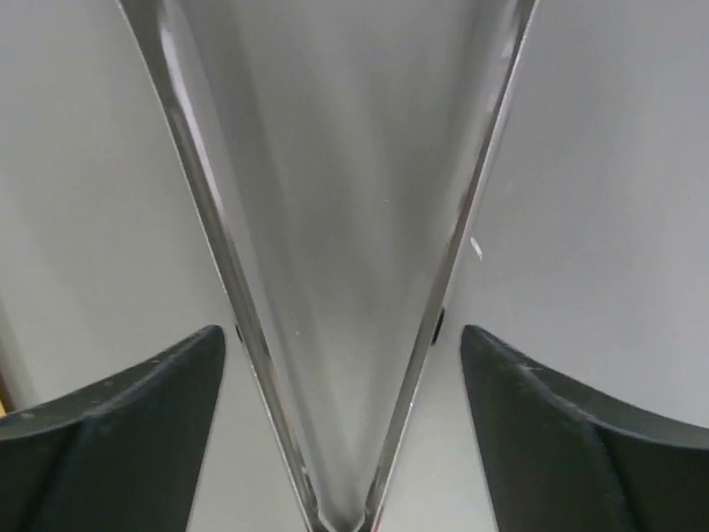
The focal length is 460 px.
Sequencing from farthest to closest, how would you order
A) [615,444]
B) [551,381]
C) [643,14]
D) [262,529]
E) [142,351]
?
[262,529] > [142,351] > [643,14] > [551,381] > [615,444]

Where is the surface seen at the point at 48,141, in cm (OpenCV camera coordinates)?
(-10.5, -4.3, 15.4)

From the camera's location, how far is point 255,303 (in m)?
0.168

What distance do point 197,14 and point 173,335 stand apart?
11.1 cm

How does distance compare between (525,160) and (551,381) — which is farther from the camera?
(525,160)

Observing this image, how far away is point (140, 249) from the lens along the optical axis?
0.536 feet

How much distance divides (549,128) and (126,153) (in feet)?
0.465

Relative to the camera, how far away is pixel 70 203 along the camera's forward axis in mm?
160

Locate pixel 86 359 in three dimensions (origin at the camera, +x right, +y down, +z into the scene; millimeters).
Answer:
(-105, 37, 176)

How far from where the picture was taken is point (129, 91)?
149 millimetres

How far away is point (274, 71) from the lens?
0.146 metres

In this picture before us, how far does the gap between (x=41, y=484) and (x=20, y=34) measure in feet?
0.491

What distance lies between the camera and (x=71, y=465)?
2.60 inches

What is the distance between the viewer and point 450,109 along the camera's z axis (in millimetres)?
148

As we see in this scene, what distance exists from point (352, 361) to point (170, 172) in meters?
0.094

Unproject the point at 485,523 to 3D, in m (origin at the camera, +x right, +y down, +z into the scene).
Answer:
(0.056, 0.111, 0.192)

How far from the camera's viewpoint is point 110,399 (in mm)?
84

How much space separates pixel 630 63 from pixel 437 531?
19.3 centimetres

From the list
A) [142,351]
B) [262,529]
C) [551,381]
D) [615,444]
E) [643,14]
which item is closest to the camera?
[615,444]

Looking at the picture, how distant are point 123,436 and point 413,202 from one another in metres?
0.110

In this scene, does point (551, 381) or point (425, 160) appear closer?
point (551, 381)

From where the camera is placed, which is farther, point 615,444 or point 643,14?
point 643,14

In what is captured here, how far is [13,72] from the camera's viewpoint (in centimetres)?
14.9
